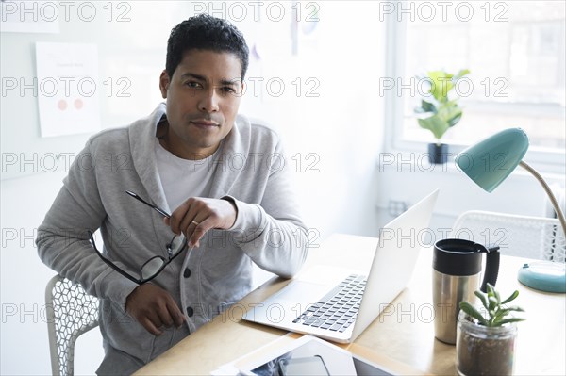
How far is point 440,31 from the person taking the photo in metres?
3.26

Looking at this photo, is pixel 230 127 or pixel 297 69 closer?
pixel 230 127

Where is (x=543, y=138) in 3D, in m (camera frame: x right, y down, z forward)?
(1.32, -0.25, 3.04)

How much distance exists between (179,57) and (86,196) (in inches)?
15.9

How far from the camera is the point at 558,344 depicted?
1140mm

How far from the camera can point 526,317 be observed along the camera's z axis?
125 centimetres

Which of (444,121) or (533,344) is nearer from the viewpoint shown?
(533,344)

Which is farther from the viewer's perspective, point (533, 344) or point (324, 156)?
point (324, 156)

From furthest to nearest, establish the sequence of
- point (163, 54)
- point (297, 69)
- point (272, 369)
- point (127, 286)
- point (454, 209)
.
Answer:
point (454, 209) > point (297, 69) > point (163, 54) > point (127, 286) > point (272, 369)

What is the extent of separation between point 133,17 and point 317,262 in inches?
37.0

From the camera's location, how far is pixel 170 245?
1381 millimetres

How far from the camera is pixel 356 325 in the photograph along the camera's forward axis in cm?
114

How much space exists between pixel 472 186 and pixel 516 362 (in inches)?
83.2

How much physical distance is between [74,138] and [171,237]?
0.49m

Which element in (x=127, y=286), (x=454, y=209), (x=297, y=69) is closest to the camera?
(x=127, y=286)

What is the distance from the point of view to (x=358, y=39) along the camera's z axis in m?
3.08

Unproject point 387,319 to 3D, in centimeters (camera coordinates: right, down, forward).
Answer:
(22, 28, 125)

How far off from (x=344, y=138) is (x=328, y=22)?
59 centimetres

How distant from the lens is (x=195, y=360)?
3.49 feet

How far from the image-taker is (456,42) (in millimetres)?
3217

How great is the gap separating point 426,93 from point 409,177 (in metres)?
0.49

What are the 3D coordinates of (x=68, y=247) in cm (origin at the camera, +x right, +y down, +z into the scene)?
(-50, 14, 141)

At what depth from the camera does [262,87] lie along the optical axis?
2.41 m
